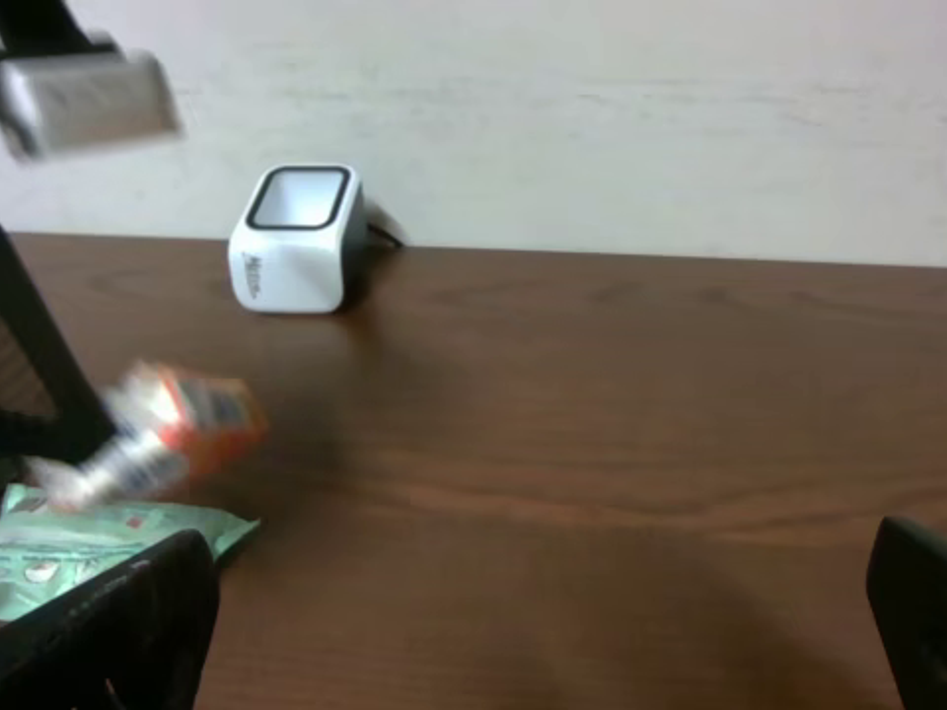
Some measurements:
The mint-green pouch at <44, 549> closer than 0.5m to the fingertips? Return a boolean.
true
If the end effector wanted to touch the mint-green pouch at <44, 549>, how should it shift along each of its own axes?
0.206m to the left, then 0.116m down, then 0.136m forward
